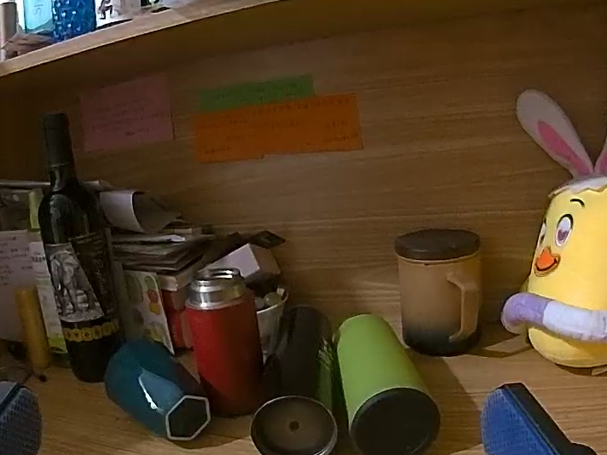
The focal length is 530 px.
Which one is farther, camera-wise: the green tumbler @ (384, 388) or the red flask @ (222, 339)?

the red flask

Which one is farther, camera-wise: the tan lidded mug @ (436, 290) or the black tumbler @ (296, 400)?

the tan lidded mug

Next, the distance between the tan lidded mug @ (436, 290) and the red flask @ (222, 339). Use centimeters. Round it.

22 centimeters

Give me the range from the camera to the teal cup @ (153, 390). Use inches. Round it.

17 inches

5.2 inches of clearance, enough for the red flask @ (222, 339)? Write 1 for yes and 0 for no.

1

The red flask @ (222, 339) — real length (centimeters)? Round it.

13 centimeters

